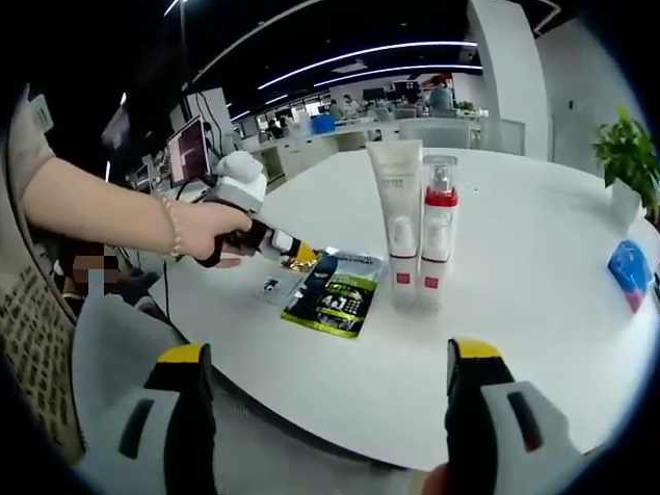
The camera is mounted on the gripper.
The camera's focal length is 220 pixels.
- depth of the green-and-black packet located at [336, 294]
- 11.8in
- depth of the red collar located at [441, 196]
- 8.1in
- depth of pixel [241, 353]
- 9.9in
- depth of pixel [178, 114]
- 131.3in
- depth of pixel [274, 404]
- 7.3in
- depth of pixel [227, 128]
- 146.4in
